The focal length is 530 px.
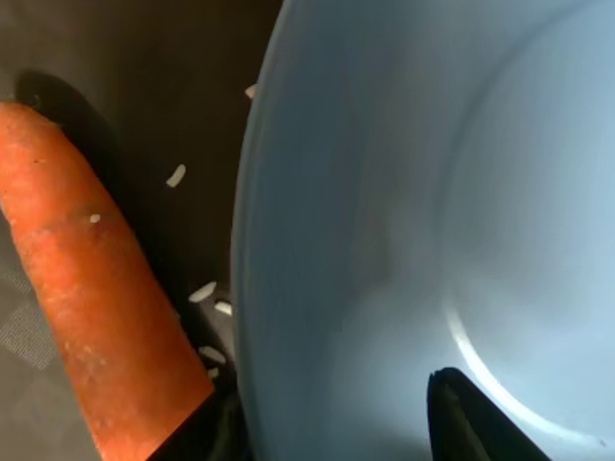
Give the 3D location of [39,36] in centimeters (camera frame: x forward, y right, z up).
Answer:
(10.9, -5.4, 4.0)

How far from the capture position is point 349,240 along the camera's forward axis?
11.1 centimetres

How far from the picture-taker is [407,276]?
12.0 cm

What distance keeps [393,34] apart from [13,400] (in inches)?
4.48

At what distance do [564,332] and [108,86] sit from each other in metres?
0.12

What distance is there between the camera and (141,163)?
0.11 m

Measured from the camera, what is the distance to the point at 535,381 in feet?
0.43

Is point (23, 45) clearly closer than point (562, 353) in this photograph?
Yes

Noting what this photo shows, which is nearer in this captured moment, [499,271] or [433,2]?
[433,2]

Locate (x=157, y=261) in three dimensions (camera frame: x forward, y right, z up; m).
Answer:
(0.117, -0.032, -0.007)

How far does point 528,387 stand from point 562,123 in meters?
0.07

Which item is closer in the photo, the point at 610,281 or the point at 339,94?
the point at 339,94

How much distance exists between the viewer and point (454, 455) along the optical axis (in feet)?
0.25

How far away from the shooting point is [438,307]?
124 millimetres

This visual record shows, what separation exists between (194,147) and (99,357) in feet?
0.15

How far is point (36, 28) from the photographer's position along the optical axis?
10.8 centimetres

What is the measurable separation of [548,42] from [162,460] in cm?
10.9

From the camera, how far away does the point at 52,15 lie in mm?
108

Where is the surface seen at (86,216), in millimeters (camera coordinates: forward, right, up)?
(99, -40, 3)

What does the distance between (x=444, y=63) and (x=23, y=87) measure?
0.09 m

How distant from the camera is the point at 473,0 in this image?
0.10m
